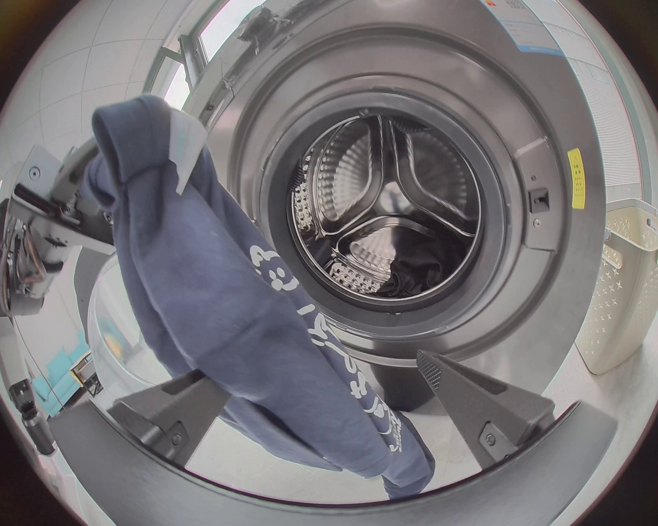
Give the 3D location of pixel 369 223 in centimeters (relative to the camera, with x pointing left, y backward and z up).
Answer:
(-11.2, -49.0, 10.9)

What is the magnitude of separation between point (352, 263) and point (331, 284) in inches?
9.19

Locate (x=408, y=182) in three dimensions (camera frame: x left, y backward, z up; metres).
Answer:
(-0.188, -0.381, 0.192)

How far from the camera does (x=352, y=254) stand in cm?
57.0

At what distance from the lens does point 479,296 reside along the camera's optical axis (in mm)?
161

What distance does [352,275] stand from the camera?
0.543m

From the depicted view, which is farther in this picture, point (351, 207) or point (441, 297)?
point (351, 207)

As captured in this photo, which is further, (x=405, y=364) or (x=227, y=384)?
(x=405, y=364)

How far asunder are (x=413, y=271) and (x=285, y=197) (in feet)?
0.907

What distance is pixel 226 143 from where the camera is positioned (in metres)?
0.221

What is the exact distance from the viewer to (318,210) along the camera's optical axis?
558mm

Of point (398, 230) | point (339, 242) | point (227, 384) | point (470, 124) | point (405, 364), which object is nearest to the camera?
point (227, 384)

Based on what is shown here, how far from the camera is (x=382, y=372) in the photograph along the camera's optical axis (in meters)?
0.299

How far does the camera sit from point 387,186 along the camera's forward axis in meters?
0.410

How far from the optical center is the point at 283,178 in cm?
24.2

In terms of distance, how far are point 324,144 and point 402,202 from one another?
0.271m

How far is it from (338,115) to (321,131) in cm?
4.1

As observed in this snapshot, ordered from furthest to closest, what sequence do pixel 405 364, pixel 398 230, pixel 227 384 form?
pixel 398 230
pixel 405 364
pixel 227 384

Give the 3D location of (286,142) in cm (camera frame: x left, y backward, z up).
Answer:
(5.1, -18.4, 14.3)

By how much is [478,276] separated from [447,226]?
0.292 metres

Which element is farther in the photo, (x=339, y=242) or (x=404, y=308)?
(x=339, y=242)

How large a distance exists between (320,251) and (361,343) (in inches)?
10.99

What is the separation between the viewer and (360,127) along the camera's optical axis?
0.391 metres
